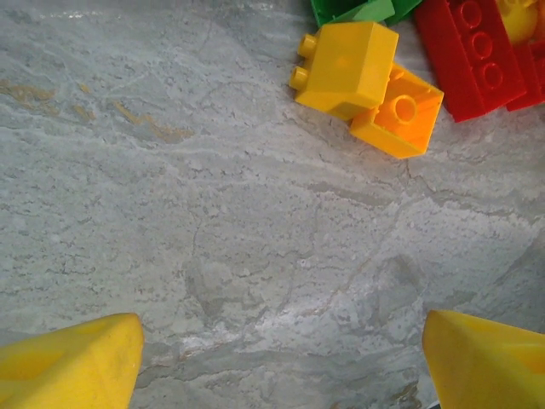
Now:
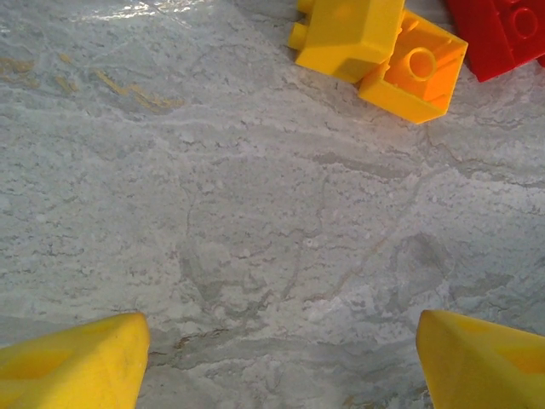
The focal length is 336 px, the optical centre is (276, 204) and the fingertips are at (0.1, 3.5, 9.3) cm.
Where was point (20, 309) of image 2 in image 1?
[32, 325]
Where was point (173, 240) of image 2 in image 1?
[179, 260]
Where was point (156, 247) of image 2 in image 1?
[163, 266]
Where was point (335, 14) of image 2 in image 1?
[334, 64]
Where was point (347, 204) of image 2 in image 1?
[337, 228]
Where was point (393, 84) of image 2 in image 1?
[381, 127]
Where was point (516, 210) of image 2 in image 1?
[480, 235]
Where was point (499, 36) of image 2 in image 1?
[471, 87]
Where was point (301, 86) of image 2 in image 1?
[299, 121]
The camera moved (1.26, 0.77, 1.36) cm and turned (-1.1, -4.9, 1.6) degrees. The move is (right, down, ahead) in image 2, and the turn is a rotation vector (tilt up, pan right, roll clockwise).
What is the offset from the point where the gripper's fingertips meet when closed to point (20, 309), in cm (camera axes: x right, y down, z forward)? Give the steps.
Same point in image 1: (32, 325)
Lens distortion: small
Corrected for the turn = (32, 325) rotated by (1.1, 4.9, -1.6) degrees = (78, 317)
Disparity in x = 78 - 20 = 58 px
Pixels from centre = 78 - 276 = -198 px
Depth = (focal length * move right - pixels from centre * move ahead) / disparity = (336 * 1.26 - (-198) * 1.36) / 58 = (423.36 - (-269.28)) / 58 = 692.64 / 58 = 11.9 cm
Right of the camera ~ -9.2 cm
Down from the camera ~ 3.8 cm
Offset = (right, down, depth) - fingertips = (-9.2, 3.8, 11.9) - (0.1, 3.5, 9.3) = (-9.3, 0.3, 2.6) cm
Would closing now pinch that exact spot? no
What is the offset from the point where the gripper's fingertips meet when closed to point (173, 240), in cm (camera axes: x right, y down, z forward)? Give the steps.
Same point in image 1: (179, 260)
Lens distortion: small
Corrected for the turn = (179, 260) rotated by (1.1, 4.9, -1.6) degrees = (211, 255)
Disparity in x = 211 - 173 = 38 px
Pixels from centre = 211 - 276 = -65 px
Depth = (focal length * move right - pixels from centre * move ahead) / disparity = (336 * 1.26 - (-65) * 1.36) / 38 = (423.36 - (-88.4)) / 38 = 511.76 / 38 = 13.5 cm
Right of the camera = (x - centre x) * depth / focal length = (173 - 276) * 13.5 / 336 = -4.1 cm
Down from the camera = (y - centre y) * depth / focal length = (240 - 204) * 13.5 / 336 = 1.4 cm
Offset = (right, down, depth) - fingertips = (-4.1, 1.4, 13.5) - (0.1, 3.5, 9.3) = (-4.2, -2.1, 4.2) cm
Would closing now pinch that exact spot? no
